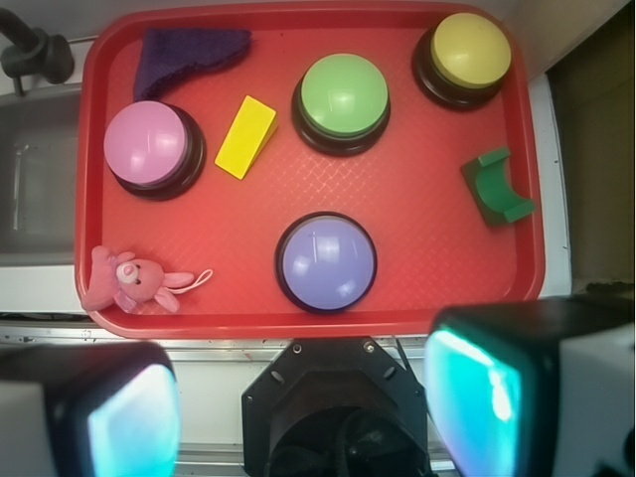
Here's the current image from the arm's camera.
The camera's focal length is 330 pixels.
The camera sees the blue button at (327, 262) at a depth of 247 mm.
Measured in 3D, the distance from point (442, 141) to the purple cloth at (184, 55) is 244 mm.
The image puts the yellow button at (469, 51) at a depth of 262 mm.
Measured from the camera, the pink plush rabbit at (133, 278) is 252 mm away.
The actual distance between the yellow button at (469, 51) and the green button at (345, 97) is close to 115 mm.
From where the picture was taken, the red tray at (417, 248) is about 285 mm away.
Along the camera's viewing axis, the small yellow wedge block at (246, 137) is 275 mm out.
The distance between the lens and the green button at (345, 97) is 259 mm.
